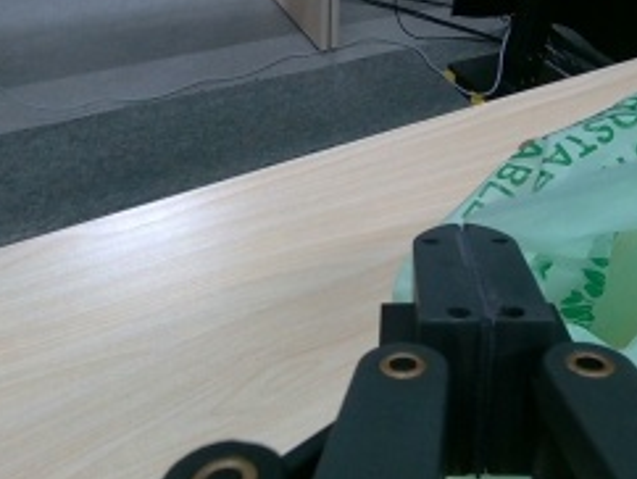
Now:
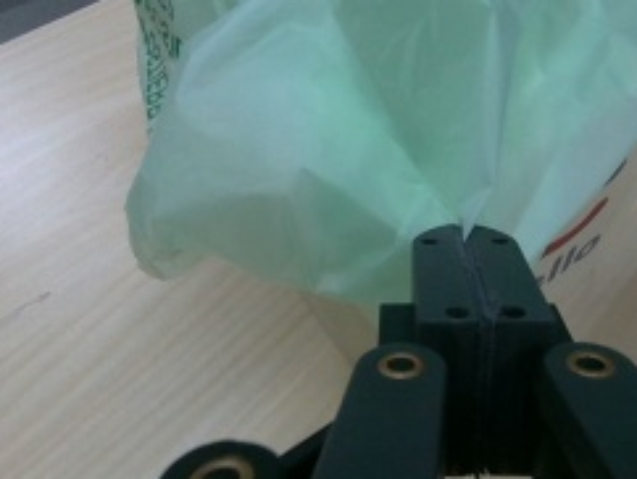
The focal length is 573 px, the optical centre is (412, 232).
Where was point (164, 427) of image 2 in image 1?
out of view
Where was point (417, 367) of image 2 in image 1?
on the gripper
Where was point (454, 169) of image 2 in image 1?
out of view
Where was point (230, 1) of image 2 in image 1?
hidden
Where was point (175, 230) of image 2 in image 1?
out of view
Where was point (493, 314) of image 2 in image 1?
on the gripper
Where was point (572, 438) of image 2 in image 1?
on the gripper
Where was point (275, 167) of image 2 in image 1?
out of view
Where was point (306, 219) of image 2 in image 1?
out of view
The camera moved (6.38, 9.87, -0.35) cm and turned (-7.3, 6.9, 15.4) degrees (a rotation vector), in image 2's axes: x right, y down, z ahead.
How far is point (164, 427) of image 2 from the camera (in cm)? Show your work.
Same point in image 1: out of view, so can't triangulate
Depth by eye: about 23.5 cm
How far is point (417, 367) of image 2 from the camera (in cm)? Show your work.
Same point in image 1: it moves with the camera, so can't triangulate
Depth by eye: about 7.2 cm
